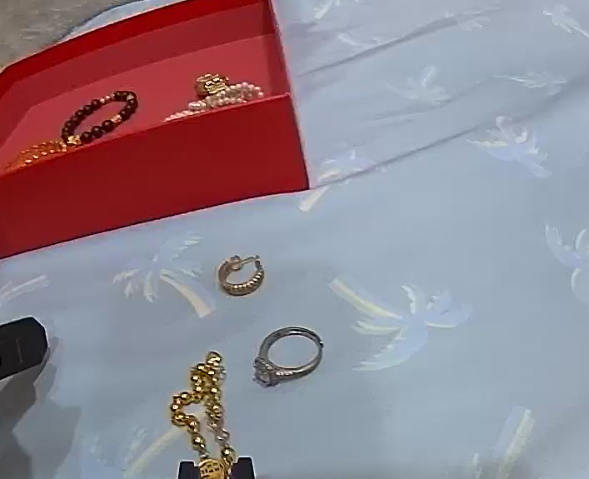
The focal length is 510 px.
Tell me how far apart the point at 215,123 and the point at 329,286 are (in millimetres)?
83

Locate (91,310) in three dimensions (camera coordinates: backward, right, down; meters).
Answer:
(-0.203, -0.085, 0.028)

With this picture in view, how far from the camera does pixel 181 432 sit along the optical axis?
0.15 metres

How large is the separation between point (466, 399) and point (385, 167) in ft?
0.41

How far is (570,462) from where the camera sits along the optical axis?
0.12 metres

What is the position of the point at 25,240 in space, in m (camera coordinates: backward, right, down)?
(-0.242, -0.137, -0.004)

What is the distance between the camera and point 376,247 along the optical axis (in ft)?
0.66

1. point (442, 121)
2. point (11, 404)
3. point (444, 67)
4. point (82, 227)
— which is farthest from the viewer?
point (444, 67)

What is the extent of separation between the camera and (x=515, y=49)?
1.091 feet

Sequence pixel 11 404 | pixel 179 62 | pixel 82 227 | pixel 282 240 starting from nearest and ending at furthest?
pixel 11 404, pixel 282 240, pixel 82 227, pixel 179 62

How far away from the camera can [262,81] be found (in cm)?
34.4

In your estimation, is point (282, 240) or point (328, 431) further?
point (282, 240)

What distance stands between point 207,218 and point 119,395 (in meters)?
0.10

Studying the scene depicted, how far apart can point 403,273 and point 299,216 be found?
2.18 inches

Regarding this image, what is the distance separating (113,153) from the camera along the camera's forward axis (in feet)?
0.71

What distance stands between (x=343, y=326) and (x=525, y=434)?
0.231ft

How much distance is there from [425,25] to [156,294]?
295mm

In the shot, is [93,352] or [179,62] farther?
[179,62]

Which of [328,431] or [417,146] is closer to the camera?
[328,431]

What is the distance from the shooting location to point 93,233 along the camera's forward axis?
0.24m

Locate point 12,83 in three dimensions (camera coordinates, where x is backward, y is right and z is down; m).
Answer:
(-0.409, -0.247, -0.155)

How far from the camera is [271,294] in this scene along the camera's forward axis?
191 mm

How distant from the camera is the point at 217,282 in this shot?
0.659 feet
